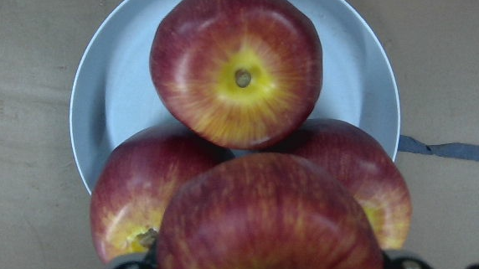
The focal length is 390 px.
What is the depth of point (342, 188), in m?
0.136
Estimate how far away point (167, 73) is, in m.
0.162
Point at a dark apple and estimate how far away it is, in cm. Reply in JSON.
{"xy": [236, 56], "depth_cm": 15.5}
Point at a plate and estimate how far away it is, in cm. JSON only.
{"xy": [115, 102], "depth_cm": 22.5}
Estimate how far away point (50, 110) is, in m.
0.235
